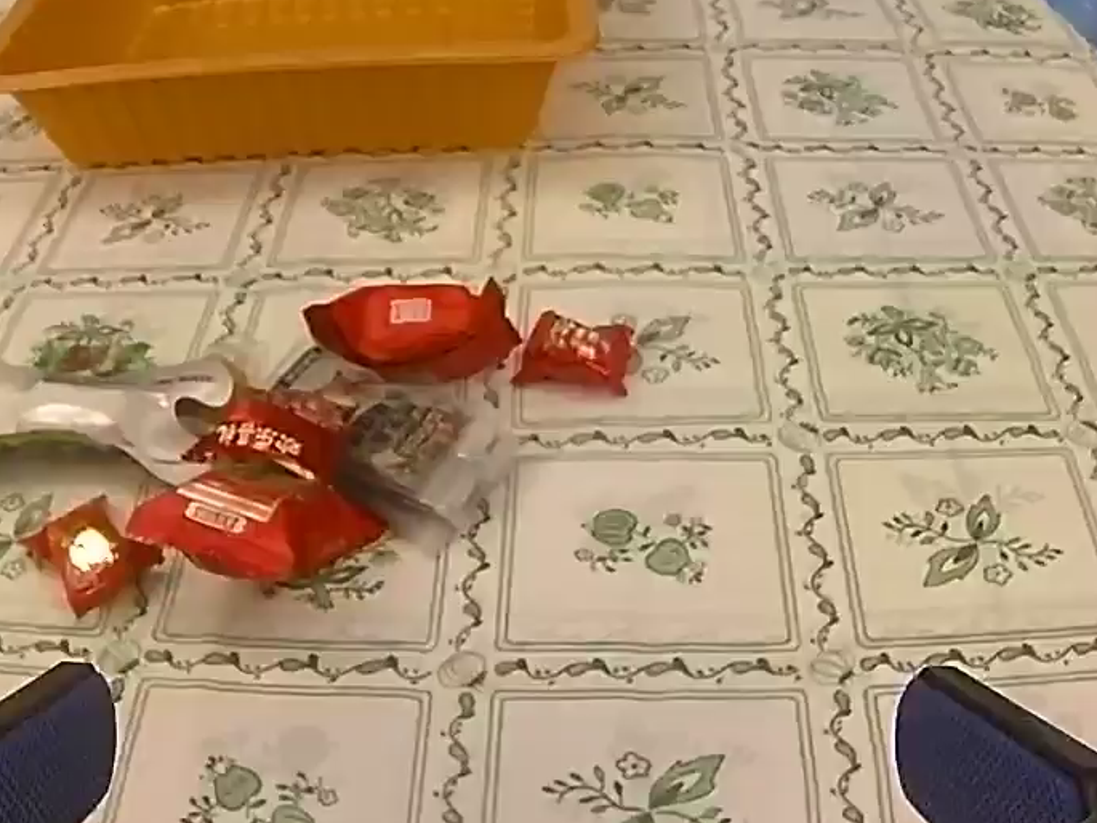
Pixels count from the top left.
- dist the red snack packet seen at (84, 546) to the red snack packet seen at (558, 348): 166 mm
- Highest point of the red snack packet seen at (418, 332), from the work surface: 35 mm
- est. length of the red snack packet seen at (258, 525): 65 mm
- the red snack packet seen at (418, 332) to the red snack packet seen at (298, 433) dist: 56 mm
